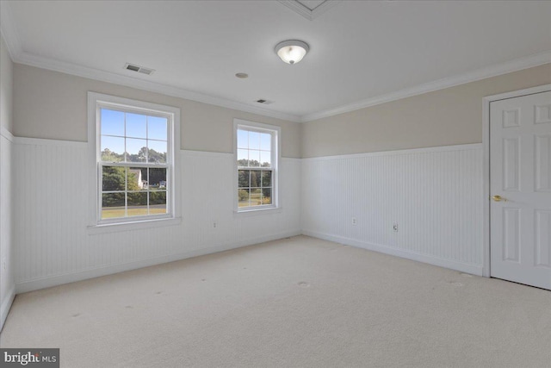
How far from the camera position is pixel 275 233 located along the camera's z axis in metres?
5.58

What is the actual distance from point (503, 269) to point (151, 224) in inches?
184

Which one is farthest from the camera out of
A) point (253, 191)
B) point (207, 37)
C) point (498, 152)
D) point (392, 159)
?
point (253, 191)

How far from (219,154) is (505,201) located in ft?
13.5

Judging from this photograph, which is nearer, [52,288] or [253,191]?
[52,288]

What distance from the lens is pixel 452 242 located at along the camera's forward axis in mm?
3795

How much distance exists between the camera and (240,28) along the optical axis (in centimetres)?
255

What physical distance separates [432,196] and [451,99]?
1375mm

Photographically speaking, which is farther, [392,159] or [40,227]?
[392,159]

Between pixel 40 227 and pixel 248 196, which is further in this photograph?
pixel 248 196

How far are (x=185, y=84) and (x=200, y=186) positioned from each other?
1.58 metres

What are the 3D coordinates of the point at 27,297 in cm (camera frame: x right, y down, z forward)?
(-262, 120, 289)

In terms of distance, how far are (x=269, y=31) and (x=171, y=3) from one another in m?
0.88

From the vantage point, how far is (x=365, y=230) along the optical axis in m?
4.87

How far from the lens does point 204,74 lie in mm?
3654

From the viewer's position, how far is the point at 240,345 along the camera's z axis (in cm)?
208

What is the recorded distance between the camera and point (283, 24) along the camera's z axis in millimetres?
2482

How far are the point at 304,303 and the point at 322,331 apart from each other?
19.9 inches

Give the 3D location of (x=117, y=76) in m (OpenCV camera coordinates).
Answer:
(-2.09, -1.43, 3.62)

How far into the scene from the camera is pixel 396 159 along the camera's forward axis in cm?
444

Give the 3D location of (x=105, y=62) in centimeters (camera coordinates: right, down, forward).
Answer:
(-203, -145, 326)

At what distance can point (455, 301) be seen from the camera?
110 inches

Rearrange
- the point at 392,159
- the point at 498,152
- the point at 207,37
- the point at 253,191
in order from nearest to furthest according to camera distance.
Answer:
the point at 207,37, the point at 498,152, the point at 392,159, the point at 253,191
